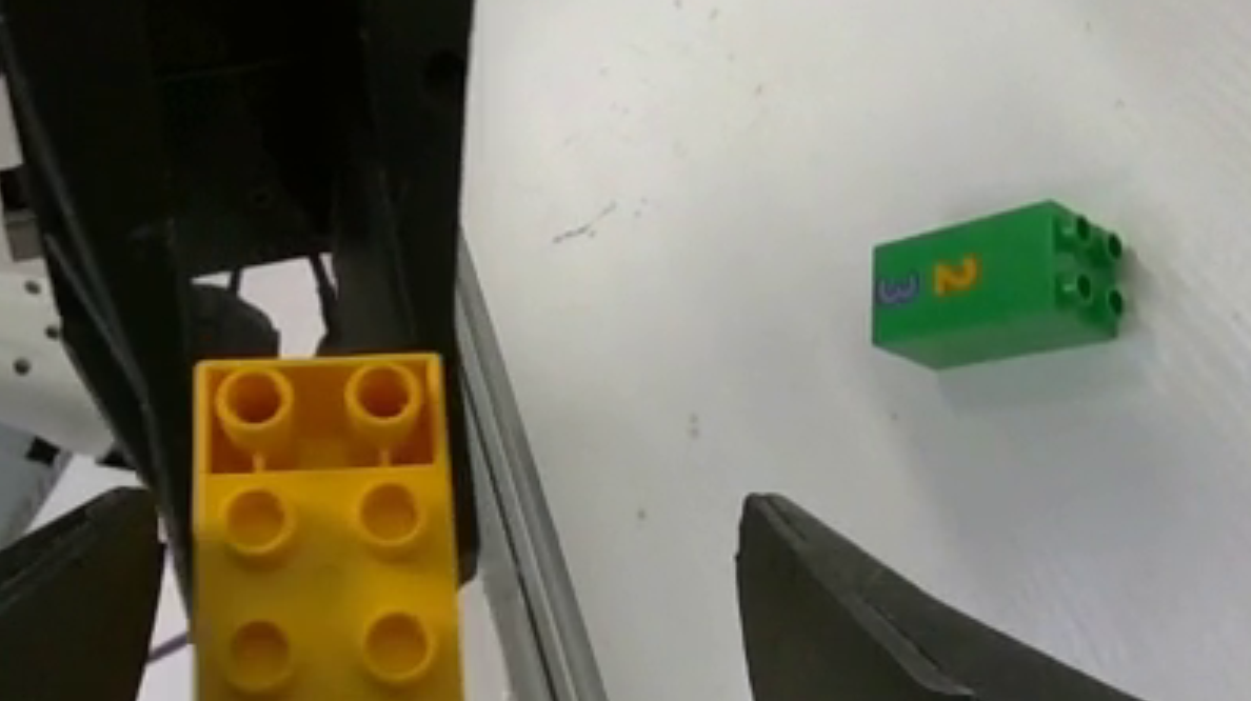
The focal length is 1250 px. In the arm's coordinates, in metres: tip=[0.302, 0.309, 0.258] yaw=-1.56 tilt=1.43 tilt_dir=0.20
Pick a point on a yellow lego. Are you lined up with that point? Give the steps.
Yellow lego: at (330, 620)
Spot straight below the gripper: (443, 516)
Gap right in the image ≈ -0.008 m
Gap up in the image ≈ -0.013 m
Image right, in the arm's axes = (cos(yaw), sin(yaw)) = (cos(-1.56), sin(-1.56)) = (0.011, -1.000)
Image up, in the arm's axes = (-sin(yaw), cos(yaw)) = (1.000, 0.011)
Move = gap right × image right + gap up × image up = -0.008 × (0.011, -1.000) + (-0.013) × (1.000, 0.011) = (-0.013, 0.008) m
New position = tip + move = (0.302, 0.309) + (-0.013, 0.008) = (0.289, 0.317) m
Distance to move = √((-0.013)² + 0.008²) = 0.015 m
Lined up (within 0.02 m)? 0.015 < 0.02, so yes
